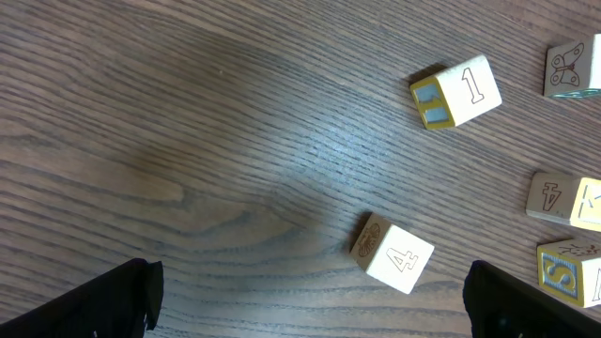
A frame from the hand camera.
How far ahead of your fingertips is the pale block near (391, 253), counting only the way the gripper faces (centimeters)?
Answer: 5.6 centimeters.
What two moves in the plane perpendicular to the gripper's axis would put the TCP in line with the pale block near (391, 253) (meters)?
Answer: 0.048 meters to the right; 0.040 meters down.
